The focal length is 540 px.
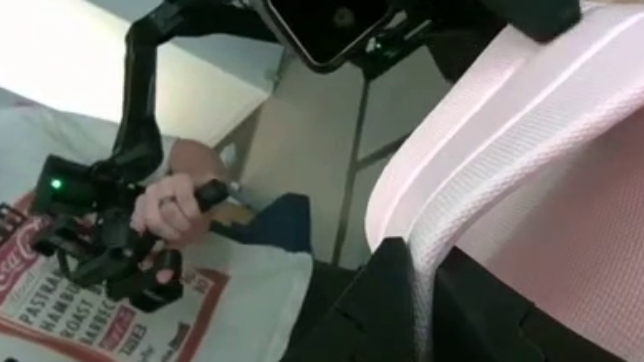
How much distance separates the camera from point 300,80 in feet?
13.227

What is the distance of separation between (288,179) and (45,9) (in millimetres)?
1977

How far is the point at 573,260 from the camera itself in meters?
0.149

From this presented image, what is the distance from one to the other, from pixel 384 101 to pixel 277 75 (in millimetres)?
1854

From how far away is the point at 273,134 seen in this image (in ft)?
13.220

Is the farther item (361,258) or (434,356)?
(361,258)

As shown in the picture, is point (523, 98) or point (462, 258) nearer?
point (462, 258)

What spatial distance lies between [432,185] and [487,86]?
0.104 ft

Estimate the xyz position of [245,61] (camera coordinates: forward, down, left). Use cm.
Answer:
(435.2, -94.8, 59.2)

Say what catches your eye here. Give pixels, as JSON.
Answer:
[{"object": "person", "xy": [58, 331]}]

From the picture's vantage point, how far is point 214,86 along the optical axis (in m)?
4.351

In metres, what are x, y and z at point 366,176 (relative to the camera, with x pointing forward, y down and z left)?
(2.641, -0.026, -0.224)

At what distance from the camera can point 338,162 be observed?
296.6 cm

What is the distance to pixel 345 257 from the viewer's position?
250.2 centimetres

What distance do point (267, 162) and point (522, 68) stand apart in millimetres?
3812

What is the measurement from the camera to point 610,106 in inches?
3.56

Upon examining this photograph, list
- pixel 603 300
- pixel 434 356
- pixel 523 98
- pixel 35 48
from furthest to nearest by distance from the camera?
pixel 35 48 → pixel 603 300 → pixel 523 98 → pixel 434 356

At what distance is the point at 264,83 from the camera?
440.2 cm
